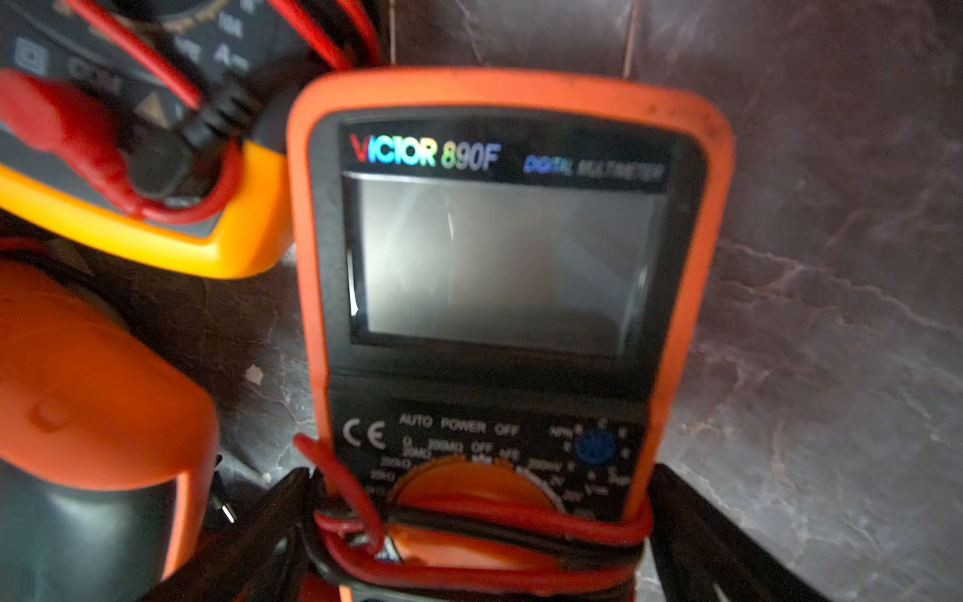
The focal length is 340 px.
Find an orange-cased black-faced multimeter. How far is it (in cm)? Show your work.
Position in the image: (546, 381)
Edge pixels: (481, 496), (517, 71)
Span in the image = sqrt((517 - 481)^2 + (496 - 71)^2) = 427 px
Real span: about 7.9 cm
Distance = focal length * real span / span in the image = 340 * 7.9 / 427 = 6.3 cm
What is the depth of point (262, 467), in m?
0.135
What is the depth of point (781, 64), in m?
0.086
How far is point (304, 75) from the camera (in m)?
0.062
